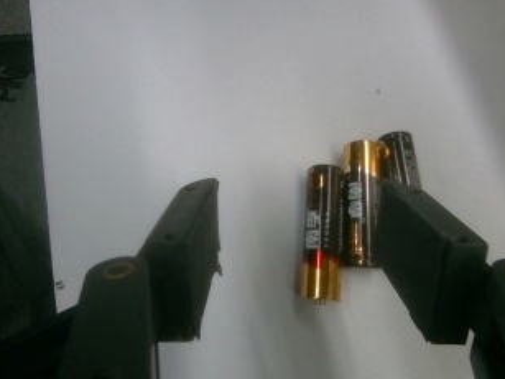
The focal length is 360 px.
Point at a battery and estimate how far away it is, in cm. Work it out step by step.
Position in the image: (318, 266)
Endpoints: (319, 302), (321, 165)
Apparent span = √((321 − 319)² + (302 − 165)²) = 137 px
Physical span ≈ 5.0 cm
Depth = focal length × physical span ÷ apparent span = 360 × 5.0 ÷ 137 = 13.1 cm
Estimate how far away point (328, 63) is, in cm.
16.3
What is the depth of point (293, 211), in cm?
14.1
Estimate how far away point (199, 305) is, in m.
0.077
